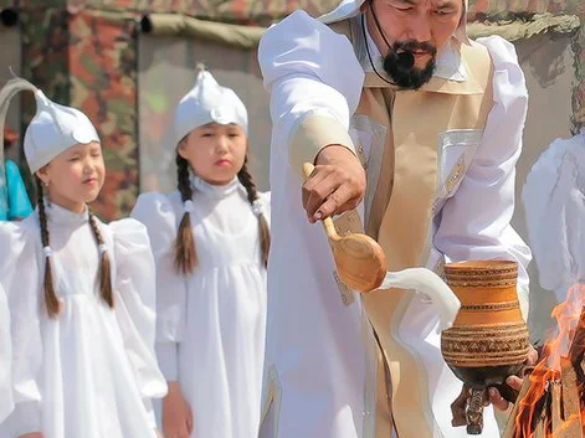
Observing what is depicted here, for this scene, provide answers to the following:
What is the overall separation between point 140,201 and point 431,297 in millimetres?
9326

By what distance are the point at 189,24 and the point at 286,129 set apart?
59.5 feet

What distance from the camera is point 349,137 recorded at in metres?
9.20

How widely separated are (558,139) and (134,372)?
2.20 m

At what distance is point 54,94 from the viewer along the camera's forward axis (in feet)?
86.7

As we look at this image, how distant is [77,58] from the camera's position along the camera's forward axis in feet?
86.2

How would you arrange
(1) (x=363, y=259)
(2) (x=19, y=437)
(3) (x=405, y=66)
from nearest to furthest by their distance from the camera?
(1) (x=363, y=259), (3) (x=405, y=66), (2) (x=19, y=437)

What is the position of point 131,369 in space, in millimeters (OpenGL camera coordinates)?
(-532, -495, -16560)

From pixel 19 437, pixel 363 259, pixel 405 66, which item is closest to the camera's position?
pixel 363 259

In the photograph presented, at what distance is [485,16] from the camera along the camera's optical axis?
54.3 ft

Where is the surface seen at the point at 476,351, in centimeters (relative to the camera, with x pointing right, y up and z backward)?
(30, -22, -822)

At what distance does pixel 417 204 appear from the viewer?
975 centimetres

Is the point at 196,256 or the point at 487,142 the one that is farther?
the point at 196,256

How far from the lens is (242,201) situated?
18122mm

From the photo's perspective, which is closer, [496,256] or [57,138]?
[496,256]

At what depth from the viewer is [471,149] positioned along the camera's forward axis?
990 centimetres

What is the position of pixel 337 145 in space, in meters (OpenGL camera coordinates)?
(0.07, 0.12, -8.39)

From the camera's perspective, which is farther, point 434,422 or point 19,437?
point 19,437

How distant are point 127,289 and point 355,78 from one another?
735 centimetres

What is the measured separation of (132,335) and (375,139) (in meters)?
7.05

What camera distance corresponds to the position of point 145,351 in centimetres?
1678

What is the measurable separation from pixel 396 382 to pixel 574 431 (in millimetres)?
2013

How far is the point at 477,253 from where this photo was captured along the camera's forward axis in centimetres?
992
